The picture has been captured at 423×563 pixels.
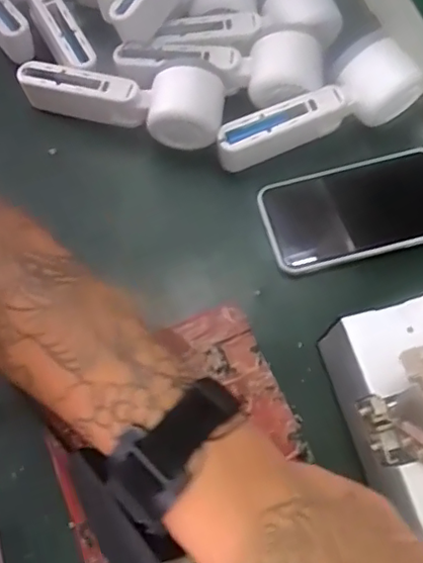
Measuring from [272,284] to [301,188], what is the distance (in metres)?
0.080

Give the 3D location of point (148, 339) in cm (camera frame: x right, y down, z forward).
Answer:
(-3.1, 2.8, 28.9)

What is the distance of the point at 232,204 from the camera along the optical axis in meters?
0.453

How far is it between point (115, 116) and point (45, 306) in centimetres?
21.7

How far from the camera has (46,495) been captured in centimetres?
38.3

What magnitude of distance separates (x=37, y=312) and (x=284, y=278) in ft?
0.684

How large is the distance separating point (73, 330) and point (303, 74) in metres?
0.294

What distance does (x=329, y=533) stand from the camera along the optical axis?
26.5 centimetres

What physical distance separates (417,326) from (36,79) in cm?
32.3

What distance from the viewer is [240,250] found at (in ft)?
1.455

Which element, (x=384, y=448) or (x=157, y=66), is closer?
(x=384, y=448)

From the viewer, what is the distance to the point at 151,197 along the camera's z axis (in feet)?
1.505

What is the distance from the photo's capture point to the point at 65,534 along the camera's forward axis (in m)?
0.379

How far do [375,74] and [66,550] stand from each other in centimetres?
39.3

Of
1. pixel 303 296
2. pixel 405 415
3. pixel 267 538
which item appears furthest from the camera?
pixel 303 296

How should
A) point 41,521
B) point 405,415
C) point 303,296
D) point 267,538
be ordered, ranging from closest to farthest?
1. point 267,538
2. point 405,415
3. point 41,521
4. point 303,296

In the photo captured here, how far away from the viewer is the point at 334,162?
1.487 ft

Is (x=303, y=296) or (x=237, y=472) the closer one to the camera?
(x=237, y=472)

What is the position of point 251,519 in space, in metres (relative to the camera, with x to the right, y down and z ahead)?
(0.016, 0.099, 0.258)

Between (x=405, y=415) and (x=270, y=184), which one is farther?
(x=270, y=184)

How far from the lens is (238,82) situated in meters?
0.453

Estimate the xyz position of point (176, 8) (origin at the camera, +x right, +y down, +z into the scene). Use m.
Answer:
(-0.028, -0.220, 0.446)

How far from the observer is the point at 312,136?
1.488ft
